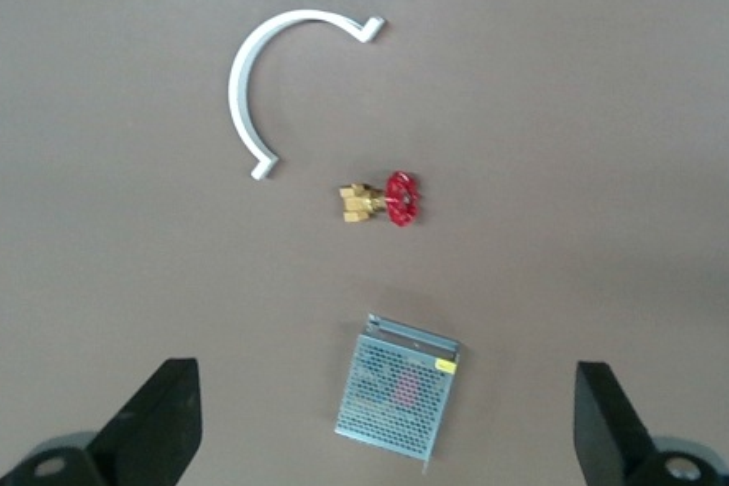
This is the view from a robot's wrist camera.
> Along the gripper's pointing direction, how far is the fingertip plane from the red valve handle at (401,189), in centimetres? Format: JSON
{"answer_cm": 43.4}
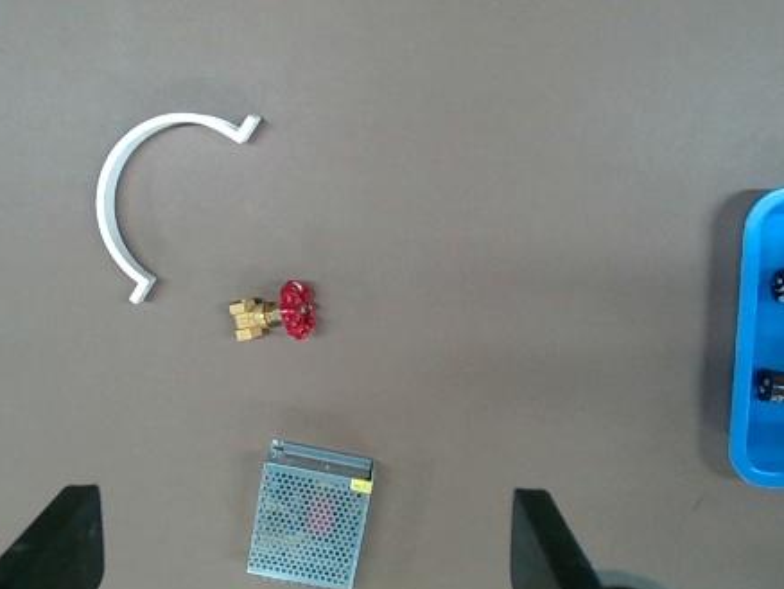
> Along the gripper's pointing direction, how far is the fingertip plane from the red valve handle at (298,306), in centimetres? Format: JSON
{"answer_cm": 43.8}
